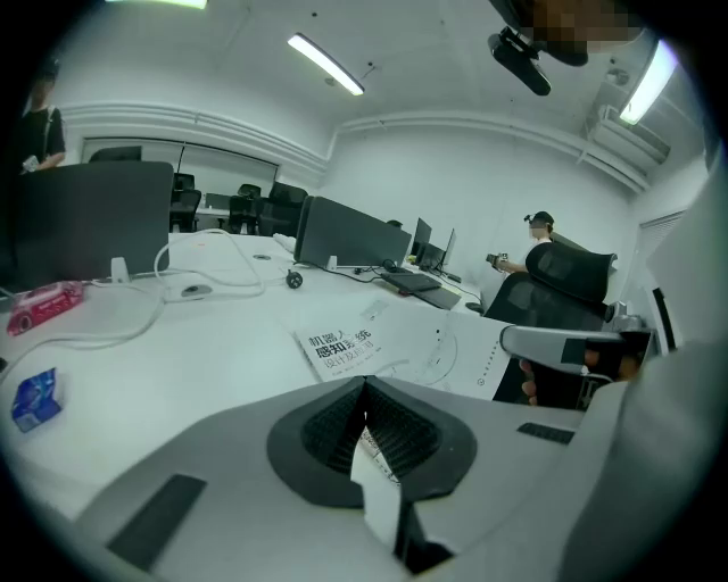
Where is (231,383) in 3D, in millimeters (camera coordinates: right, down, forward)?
(-153, 105, 158)

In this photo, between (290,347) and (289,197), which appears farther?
(289,197)

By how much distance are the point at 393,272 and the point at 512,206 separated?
2061 mm

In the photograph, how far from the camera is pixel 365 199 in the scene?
282.8 cm

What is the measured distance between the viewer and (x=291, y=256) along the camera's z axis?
0.730 metres

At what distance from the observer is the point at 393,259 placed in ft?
3.485

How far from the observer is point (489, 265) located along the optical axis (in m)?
1.884

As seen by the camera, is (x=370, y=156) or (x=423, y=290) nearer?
(x=423, y=290)

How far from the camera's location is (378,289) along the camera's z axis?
636 mm

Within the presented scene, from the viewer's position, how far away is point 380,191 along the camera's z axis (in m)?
2.649

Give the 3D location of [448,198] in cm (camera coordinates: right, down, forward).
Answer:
(118.9, -133.5, 207.3)

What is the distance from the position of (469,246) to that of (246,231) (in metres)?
3.197

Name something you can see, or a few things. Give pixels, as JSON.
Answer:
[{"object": "thin white sheet", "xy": [375, 484]}]

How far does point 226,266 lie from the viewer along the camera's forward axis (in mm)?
430

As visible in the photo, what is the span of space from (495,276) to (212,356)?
2.521 metres

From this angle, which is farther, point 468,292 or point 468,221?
point 468,221

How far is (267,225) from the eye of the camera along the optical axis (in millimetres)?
1162

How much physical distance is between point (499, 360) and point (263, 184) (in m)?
4.055
